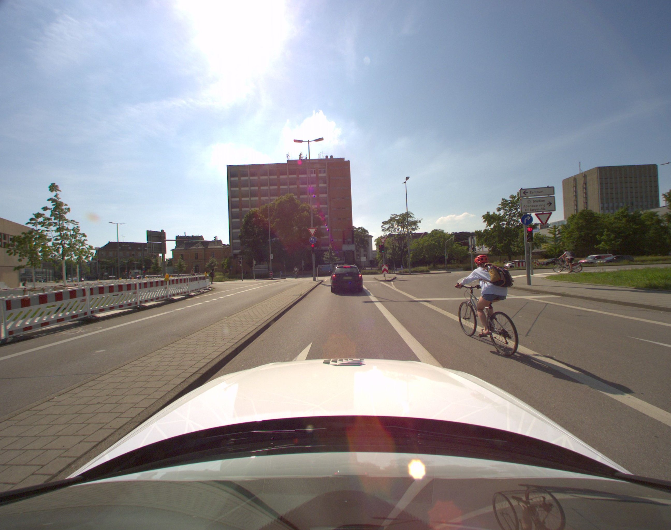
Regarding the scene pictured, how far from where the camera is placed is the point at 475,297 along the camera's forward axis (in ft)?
15.6

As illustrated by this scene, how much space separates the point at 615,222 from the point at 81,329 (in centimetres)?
8740

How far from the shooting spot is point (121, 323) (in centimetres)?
764

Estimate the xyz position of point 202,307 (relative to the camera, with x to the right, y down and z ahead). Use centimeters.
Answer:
(-547, 173, 997)

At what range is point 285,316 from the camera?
23.6 ft

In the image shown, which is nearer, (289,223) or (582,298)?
(582,298)

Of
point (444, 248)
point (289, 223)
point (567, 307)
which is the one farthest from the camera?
point (289, 223)

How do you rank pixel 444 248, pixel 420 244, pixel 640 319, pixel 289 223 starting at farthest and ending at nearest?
pixel 289 223, pixel 420 244, pixel 444 248, pixel 640 319

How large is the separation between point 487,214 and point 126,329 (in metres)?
60.5

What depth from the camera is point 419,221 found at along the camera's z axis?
74838 mm

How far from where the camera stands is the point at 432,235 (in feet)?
171

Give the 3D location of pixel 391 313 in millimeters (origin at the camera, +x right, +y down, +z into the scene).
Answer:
(1507, 1463, 7394)

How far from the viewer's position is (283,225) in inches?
2297

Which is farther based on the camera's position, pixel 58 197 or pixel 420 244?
pixel 420 244

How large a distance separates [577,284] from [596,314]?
743 cm

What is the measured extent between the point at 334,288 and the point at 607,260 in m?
45.7

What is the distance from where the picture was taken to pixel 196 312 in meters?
8.68

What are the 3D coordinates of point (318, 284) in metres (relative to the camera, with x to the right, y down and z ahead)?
(-1.60, 1.44, 17.97)

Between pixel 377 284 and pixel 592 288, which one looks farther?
pixel 377 284

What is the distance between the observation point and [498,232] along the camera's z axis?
5171cm

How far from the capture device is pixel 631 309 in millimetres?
7317

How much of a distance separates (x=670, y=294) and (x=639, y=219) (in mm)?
92709

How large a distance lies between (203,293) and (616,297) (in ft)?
67.0
